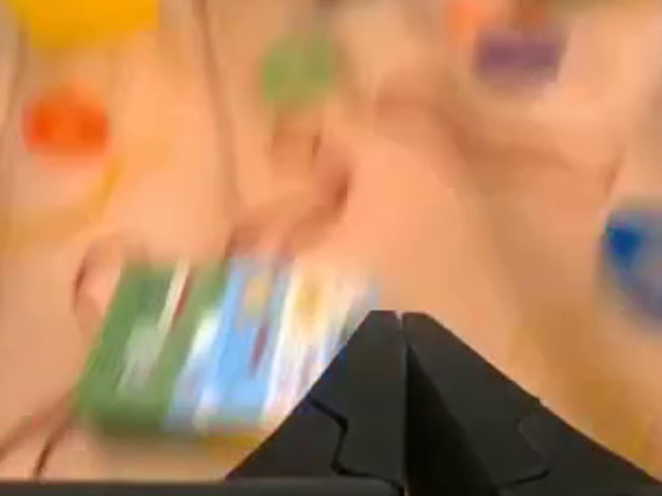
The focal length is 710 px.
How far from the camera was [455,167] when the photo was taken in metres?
0.384

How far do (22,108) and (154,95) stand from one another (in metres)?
0.085

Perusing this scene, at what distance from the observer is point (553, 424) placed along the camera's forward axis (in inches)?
2.75

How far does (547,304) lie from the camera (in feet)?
1.042

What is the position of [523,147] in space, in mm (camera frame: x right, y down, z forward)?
(107, -56, 389)

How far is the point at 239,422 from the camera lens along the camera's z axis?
0.856 feet

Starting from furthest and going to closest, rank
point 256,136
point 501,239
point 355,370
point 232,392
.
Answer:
point 256,136 → point 501,239 → point 232,392 → point 355,370

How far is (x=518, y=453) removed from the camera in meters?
0.064

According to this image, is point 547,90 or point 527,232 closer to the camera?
point 527,232

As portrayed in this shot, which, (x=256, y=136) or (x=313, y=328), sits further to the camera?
(x=256, y=136)

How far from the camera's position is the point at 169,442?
0.288 m

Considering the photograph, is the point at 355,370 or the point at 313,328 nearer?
the point at 355,370

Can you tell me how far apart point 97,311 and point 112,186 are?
0.088 m

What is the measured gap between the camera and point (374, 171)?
0.387 metres

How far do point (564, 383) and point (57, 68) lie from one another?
38.6cm

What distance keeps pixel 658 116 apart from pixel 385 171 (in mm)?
162

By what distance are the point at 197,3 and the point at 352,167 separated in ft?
0.743

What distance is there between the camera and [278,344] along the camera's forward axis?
0.921 ft

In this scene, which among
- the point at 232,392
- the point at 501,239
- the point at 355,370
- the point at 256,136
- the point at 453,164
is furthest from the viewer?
the point at 256,136

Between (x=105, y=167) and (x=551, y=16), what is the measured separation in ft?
1.022

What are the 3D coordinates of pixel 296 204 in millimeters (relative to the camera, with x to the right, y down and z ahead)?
(-18, -23, 375)

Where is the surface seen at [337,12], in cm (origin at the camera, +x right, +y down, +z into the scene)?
(0.5, -17.0, 50.3)

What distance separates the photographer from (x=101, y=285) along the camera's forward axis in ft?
1.142
